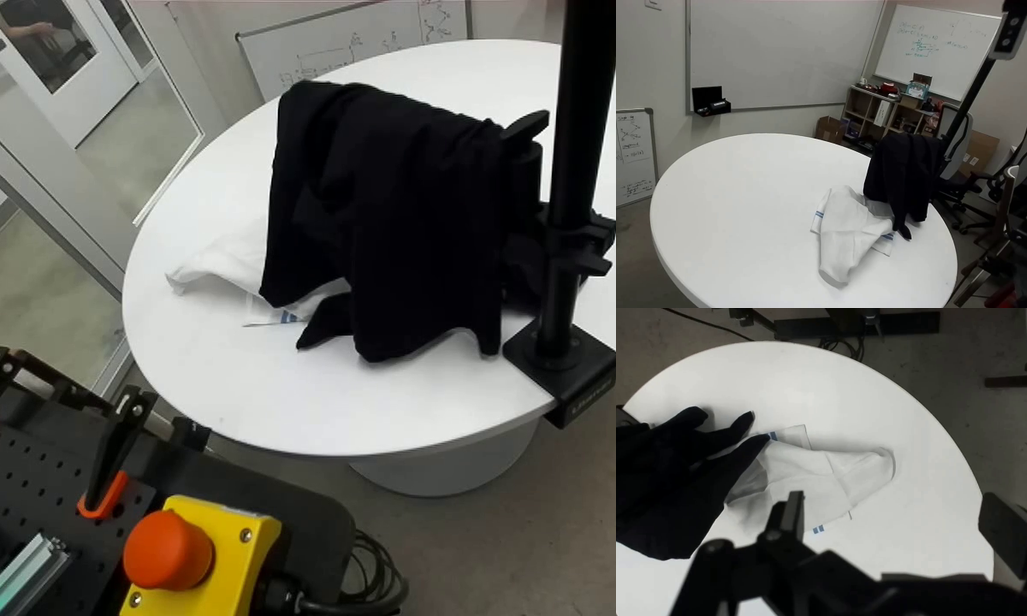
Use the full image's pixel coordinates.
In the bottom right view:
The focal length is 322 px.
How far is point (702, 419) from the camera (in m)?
0.660
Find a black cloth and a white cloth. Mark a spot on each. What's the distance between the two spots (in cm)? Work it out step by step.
Black cloth: at (649, 484), depth ≈ 47.5 cm
White cloth: at (807, 484), depth ≈ 64.4 cm
Difference in the image plane ≈ 22.1 cm
Depth difference = 64.4 - 47.5 = 16.9 cm
Straight-line distance = √(difference in the image plane² + depth difference²) = √(22.1² + 16.9²) = 27.8 cm
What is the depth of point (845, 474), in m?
0.619
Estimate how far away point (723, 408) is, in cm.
67.2
